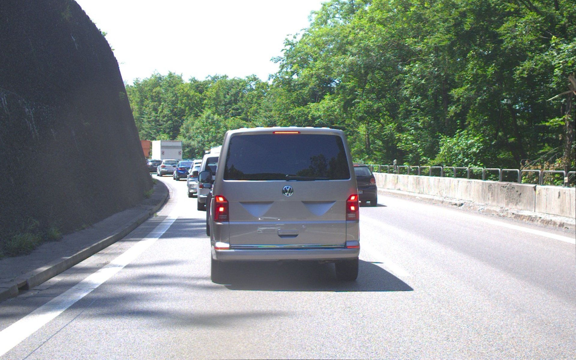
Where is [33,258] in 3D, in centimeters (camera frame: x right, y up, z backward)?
(-357, -115, -1453)

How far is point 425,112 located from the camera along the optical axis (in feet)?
190

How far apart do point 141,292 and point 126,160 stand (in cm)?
2044

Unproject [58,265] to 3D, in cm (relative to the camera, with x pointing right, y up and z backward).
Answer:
(-308, -119, -1389)

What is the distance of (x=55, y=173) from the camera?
19.3 metres

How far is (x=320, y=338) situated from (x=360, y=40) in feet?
183

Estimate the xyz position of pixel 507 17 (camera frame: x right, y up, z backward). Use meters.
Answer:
(10.15, 7.24, -47.23)

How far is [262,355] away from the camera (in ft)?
26.5

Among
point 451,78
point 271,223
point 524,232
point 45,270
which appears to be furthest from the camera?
point 451,78

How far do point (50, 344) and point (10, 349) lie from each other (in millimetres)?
362

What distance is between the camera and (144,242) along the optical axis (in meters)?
19.3

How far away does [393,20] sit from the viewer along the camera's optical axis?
58.0m

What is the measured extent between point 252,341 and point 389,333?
1237 mm

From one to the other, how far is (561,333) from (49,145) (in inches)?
499

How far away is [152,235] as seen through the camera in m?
20.9

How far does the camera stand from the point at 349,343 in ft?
28.4

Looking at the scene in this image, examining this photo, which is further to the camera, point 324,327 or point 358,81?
point 358,81

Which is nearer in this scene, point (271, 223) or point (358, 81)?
point (271, 223)

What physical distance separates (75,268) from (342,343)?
22.3 feet

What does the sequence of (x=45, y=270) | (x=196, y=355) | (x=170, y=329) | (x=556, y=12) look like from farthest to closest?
(x=556, y=12) > (x=45, y=270) > (x=170, y=329) > (x=196, y=355)

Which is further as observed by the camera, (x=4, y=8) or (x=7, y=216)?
(x=4, y=8)

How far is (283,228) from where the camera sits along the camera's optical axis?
39.1ft

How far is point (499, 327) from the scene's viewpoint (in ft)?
31.7
